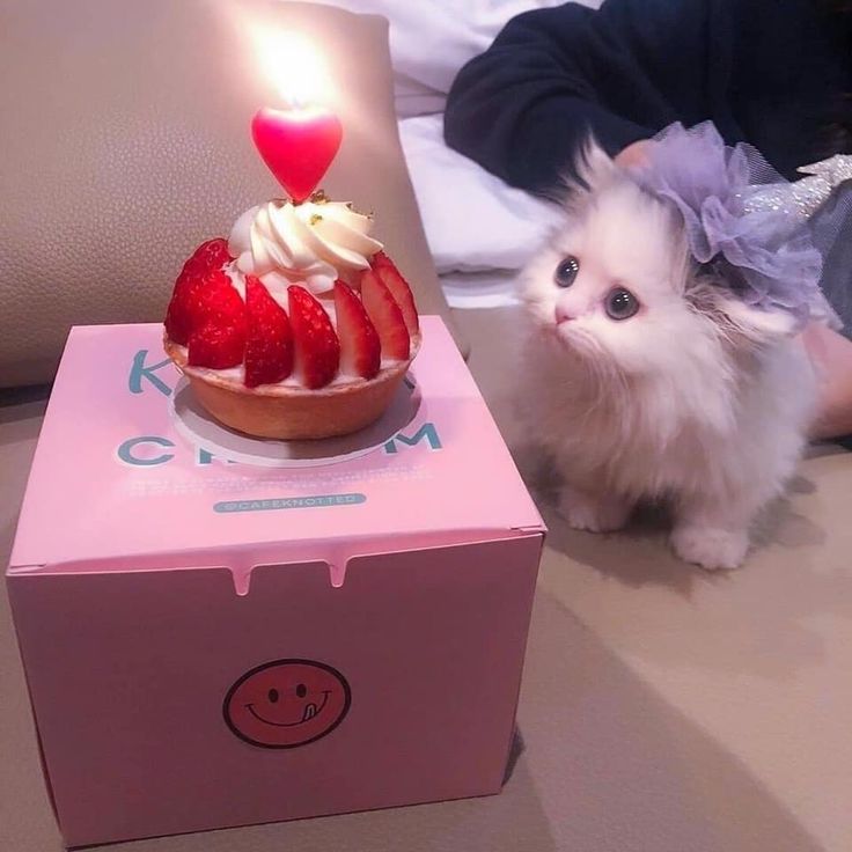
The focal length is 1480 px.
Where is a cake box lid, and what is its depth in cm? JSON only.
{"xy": [241, 506], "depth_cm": 44.9}
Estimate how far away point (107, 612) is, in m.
0.43
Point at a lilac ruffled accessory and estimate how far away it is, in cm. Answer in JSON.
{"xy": [739, 219], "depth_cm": 50.8}
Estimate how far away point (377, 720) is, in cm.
47.4
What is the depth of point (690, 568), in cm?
60.7
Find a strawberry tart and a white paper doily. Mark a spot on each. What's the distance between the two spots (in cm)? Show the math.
Strawberry tart: at (294, 322), depth ≈ 45.6 cm
White paper doily: at (287, 450), depth ≈ 47.7 cm
Gap across the image ≈ 4.0 cm
Depth gap = 47.7 − 45.6 = 2.1 cm
Straight-line distance = √(gap across the image² + depth gap²) = √(4.0² + 2.1²) = 4.5 cm
